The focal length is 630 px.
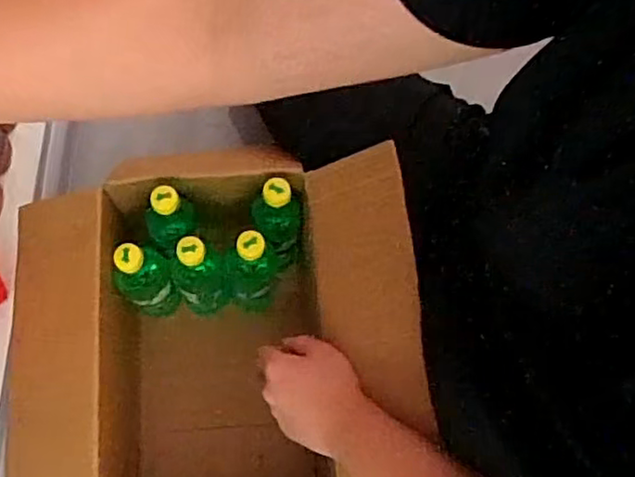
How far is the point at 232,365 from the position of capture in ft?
2.890

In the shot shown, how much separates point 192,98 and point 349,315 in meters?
0.333

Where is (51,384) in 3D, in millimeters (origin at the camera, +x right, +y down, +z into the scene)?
(-292, 161, 673)

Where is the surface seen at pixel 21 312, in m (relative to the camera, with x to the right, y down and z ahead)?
(-0.334, 0.084, 0.690)

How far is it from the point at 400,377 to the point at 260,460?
349mm

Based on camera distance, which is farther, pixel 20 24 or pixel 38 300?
pixel 38 300

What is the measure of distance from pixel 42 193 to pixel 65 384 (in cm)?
29.3

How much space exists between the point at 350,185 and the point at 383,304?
0.131 metres

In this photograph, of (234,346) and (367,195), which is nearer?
(367,195)

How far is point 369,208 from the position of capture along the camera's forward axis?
65.9 centimetres

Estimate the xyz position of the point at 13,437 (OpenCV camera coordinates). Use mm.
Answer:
(-326, 214, 656)

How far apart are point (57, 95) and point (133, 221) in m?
0.369

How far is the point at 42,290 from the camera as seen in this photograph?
695mm

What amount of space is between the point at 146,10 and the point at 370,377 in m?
0.398

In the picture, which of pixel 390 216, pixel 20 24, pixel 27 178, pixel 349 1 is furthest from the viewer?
pixel 27 178

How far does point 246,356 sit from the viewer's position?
35.01 inches

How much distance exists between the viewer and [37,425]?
2.160 feet

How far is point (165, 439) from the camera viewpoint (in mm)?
824

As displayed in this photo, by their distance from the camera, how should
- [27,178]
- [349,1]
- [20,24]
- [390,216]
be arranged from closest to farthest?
[349,1], [20,24], [390,216], [27,178]

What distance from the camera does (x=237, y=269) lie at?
2.595 ft

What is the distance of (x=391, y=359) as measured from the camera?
605 mm

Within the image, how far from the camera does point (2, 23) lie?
342mm
